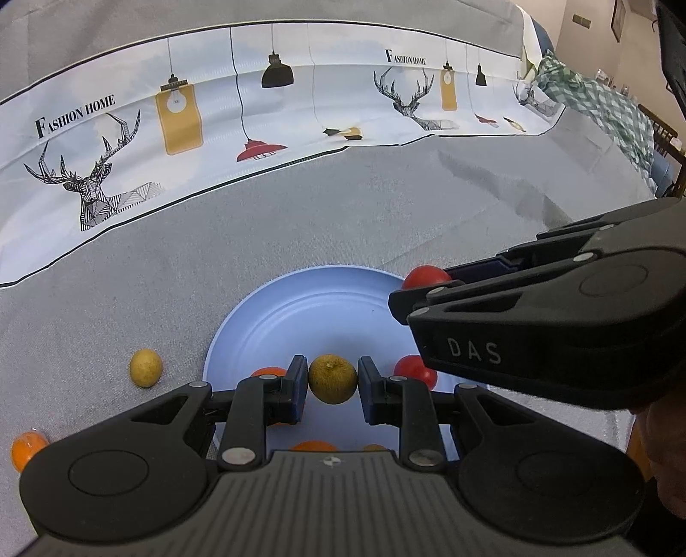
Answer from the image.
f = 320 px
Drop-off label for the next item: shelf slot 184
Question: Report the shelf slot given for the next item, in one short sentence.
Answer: The next item goes in shelf slot 184.

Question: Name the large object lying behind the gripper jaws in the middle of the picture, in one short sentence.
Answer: It is a light blue plate.

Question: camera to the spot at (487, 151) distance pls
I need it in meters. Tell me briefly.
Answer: It's roughly 0.562 meters from the lens.

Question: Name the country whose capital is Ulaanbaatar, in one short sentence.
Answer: Ulaanbaatar is the capital of Mongolia.

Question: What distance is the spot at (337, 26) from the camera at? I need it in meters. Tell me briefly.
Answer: The spot at (337, 26) sits about 0.435 meters away.

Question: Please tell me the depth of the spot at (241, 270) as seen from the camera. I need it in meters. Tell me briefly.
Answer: Estimated at 0.293 meters.

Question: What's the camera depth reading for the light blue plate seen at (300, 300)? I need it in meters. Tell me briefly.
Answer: Roughly 0.265 meters.

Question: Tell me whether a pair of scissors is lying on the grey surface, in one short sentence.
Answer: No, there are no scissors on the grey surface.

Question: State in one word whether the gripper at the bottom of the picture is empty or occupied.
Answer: Occupied

